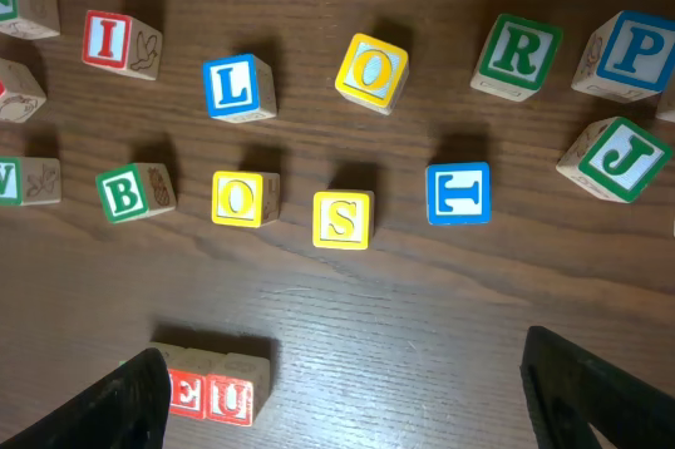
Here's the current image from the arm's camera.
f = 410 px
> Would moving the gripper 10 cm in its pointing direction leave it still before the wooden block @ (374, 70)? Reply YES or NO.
YES.
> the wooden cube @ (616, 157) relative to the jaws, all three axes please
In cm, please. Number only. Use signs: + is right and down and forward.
[+13.2, -2.1, +11.3]
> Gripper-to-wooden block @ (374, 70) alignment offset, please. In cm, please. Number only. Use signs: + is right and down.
[+2.0, -5.6]
